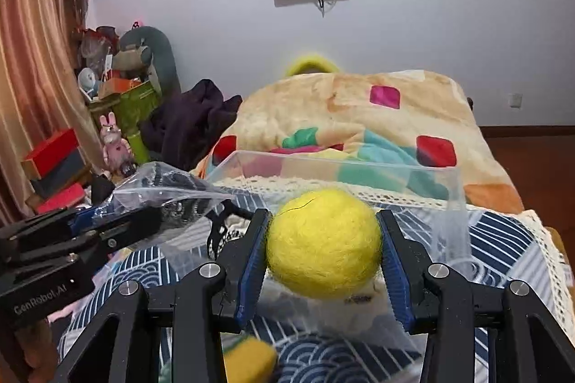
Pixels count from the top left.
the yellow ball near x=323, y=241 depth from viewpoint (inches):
3.6
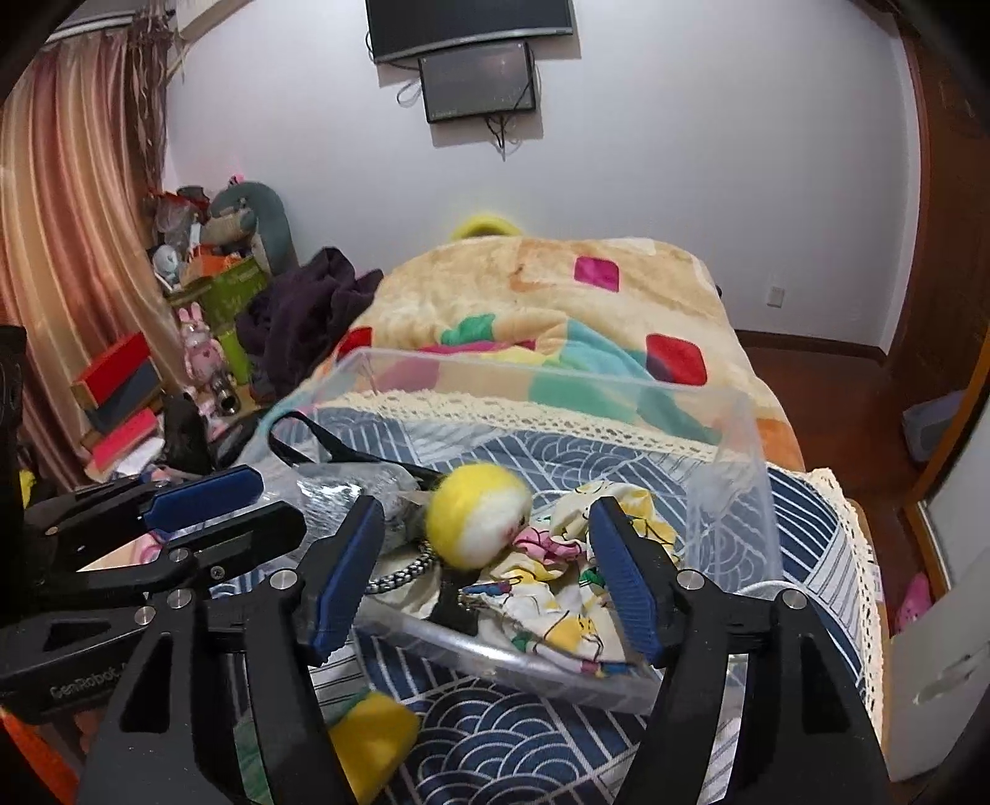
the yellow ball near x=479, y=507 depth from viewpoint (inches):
5.7
